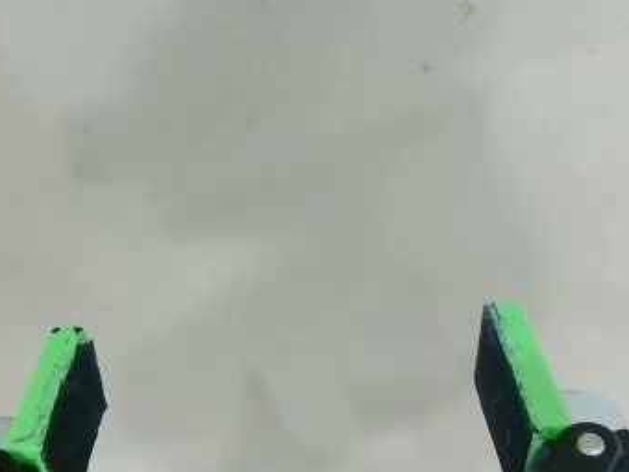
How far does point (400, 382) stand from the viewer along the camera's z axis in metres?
0.304

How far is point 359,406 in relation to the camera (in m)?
0.310

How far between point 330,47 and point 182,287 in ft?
0.378

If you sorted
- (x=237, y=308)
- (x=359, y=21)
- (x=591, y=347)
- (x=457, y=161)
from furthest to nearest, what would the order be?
(x=591, y=347)
(x=237, y=308)
(x=457, y=161)
(x=359, y=21)

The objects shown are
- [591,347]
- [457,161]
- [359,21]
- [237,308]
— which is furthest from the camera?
[591,347]

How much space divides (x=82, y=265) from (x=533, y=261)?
0.190 m

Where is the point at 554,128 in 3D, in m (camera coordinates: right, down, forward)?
(0.094, -0.041, 0.250)

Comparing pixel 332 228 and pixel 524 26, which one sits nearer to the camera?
pixel 524 26

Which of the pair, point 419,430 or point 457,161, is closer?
point 457,161

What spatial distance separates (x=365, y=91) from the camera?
0.239 metres

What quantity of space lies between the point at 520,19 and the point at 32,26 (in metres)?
0.179

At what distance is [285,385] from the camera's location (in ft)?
0.989

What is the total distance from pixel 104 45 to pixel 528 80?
15.7 cm

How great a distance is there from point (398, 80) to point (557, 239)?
0.328ft

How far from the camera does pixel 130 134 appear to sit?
24.2cm

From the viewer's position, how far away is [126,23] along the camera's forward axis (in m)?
0.222

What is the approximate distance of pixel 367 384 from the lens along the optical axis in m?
0.304

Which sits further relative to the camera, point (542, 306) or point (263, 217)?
point (542, 306)

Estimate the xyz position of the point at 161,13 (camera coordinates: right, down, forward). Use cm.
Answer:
(-5.3, -7.7, 22.1)

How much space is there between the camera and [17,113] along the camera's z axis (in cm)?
23.5

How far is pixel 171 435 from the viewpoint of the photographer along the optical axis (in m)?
0.314

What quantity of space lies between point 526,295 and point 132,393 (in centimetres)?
18.4

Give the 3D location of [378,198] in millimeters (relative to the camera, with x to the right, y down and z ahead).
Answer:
(25, -14, 260)
